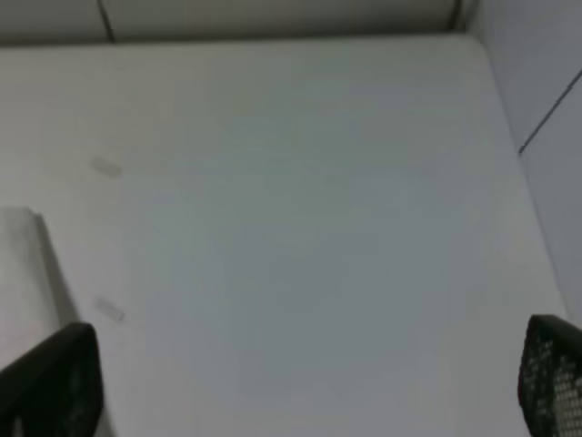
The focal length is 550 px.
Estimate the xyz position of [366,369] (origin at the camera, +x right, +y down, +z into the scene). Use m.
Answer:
(0.062, 0.117, 0.439)

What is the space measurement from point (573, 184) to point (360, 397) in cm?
24.6

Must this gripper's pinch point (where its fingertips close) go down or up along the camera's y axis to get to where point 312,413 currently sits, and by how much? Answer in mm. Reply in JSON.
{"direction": "down", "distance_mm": 116}

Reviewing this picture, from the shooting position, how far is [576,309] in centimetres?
46.3

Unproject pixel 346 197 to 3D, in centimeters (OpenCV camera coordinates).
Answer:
(5.2, -2.3, 49.4)

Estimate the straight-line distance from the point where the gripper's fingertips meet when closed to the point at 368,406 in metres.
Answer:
0.33

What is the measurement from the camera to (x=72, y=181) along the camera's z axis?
0.48 meters

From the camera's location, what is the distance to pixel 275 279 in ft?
1.52

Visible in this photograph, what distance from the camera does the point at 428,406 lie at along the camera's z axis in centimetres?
43.2

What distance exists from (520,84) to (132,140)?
36.9 cm

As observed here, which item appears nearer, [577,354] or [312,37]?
[577,354]

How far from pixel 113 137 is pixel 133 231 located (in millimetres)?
93

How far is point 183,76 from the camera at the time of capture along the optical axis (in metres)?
0.53

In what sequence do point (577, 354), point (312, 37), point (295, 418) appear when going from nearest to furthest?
point (577, 354), point (295, 418), point (312, 37)

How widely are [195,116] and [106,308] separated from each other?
192 mm

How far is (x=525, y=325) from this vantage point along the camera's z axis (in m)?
0.46

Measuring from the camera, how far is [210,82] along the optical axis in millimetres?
527

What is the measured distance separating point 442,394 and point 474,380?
0.03m

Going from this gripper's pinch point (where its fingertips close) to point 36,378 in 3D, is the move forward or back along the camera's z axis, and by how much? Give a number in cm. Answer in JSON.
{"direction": "back", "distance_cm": 2.7}

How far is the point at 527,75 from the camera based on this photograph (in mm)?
520

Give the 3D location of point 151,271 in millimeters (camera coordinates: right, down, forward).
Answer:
(-115, 41, 458)

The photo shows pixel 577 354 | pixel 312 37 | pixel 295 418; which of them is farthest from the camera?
pixel 312 37

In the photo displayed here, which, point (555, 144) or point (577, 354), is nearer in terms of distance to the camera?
point (577, 354)

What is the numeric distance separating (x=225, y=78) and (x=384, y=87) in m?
0.15

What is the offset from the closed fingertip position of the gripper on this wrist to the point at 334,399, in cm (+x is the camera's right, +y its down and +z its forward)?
(3.1, 10.7, 31.0)

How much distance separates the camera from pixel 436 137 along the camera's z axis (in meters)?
0.52
